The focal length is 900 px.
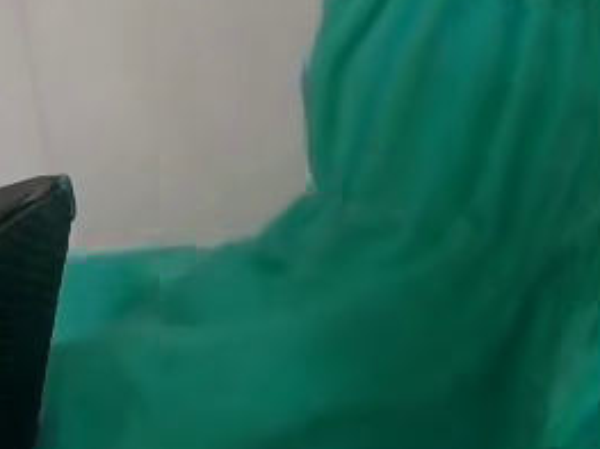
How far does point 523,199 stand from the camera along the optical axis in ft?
0.30

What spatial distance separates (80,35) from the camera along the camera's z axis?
298mm

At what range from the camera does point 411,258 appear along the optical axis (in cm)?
8.9

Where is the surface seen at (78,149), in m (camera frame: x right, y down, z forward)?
(-0.071, -0.024, 0.289)

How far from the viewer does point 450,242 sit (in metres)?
0.09

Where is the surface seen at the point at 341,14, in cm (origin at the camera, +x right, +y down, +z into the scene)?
(0.4, -2.2, 9.3)

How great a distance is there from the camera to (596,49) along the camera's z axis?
91mm

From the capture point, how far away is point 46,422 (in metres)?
0.09

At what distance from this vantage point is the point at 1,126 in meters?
0.31

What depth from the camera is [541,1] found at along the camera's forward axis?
0.09 meters

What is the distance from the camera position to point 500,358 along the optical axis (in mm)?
91
